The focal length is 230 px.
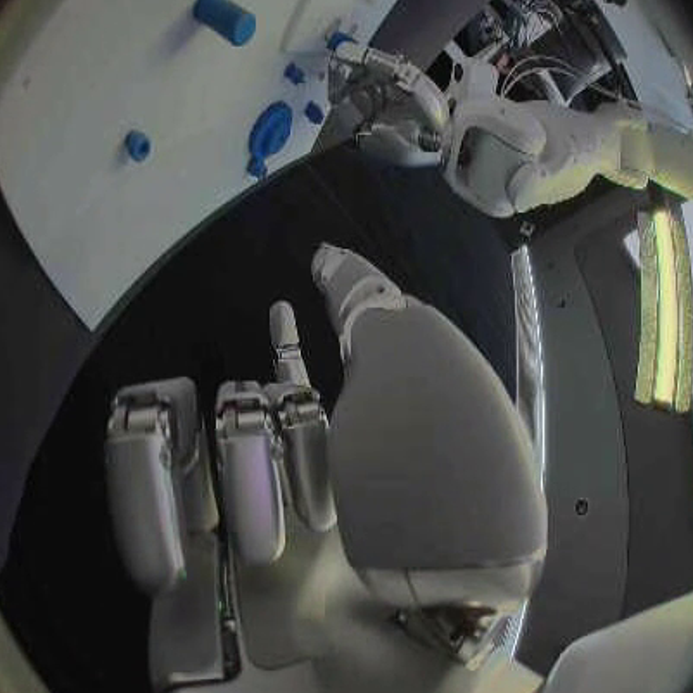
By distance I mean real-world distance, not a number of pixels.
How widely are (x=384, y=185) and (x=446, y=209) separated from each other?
667 millimetres

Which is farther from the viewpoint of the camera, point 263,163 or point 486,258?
point 486,258

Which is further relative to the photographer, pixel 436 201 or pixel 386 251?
pixel 436 201

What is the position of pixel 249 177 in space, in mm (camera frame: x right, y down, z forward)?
(-127, -180, 262)

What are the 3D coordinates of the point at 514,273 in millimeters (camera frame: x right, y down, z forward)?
(1828, -656, 2116)

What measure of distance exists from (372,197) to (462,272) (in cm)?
74.1

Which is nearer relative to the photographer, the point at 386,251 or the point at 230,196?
the point at 230,196

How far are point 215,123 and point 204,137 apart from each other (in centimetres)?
1.3

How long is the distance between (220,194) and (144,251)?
10.5 centimetres

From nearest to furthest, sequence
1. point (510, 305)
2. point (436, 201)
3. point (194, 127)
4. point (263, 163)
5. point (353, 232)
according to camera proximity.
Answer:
1. point (194, 127)
2. point (263, 163)
3. point (353, 232)
4. point (436, 201)
5. point (510, 305)

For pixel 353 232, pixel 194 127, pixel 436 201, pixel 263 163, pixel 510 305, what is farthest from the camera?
pixel 510 305

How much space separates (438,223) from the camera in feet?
4.426

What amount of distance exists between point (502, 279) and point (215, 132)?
234.8 cm

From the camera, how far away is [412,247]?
1.106 metres

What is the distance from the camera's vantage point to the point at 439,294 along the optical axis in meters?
1.153

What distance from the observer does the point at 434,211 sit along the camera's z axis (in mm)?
1369

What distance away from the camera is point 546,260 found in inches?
74.50

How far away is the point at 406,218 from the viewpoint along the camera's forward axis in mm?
1148

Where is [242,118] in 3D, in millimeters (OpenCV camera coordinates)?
(-98, -176, 170)

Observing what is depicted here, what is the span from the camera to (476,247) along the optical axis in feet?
5.377

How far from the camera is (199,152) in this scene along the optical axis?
0.504ft

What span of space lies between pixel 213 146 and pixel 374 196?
3.287ft

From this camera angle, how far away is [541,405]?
1283 millimetres
